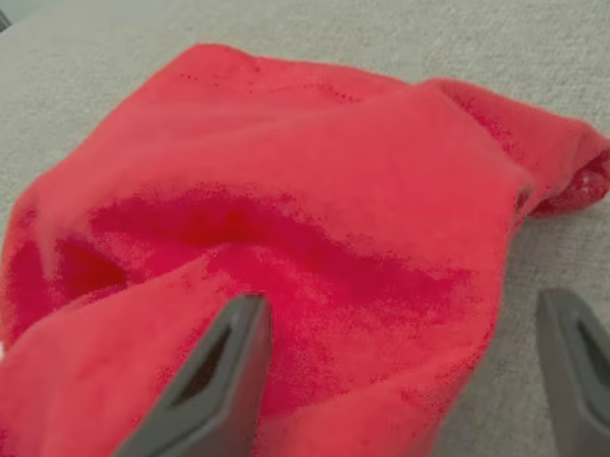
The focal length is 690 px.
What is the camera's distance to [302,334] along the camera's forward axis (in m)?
0.117

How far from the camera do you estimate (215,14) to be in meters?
0.384

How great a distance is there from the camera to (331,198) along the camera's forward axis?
0.407ft

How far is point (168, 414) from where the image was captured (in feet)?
0.282

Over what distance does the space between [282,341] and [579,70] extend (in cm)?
16.1

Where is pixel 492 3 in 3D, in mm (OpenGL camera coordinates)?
(78, 93, -283)

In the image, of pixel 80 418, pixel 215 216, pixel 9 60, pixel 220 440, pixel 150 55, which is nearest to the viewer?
pixel 220 440

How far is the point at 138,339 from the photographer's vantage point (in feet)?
0.390

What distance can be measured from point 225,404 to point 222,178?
0.055 meters

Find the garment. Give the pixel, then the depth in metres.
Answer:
(267, 175), 0.129 metres

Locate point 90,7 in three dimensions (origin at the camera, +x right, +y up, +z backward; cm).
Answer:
(-14.4, 14.9, -49.1)

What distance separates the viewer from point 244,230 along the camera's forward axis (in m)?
0.130

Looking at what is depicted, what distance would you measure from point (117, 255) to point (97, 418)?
0.040 meters

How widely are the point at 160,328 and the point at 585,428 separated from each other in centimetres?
7.1

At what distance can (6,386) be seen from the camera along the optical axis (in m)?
0.128

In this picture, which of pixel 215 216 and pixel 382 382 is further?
pixel 215 216

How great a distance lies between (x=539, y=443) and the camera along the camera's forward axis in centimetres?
14.3

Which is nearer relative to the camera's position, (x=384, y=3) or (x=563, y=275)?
(x=563, y=275)
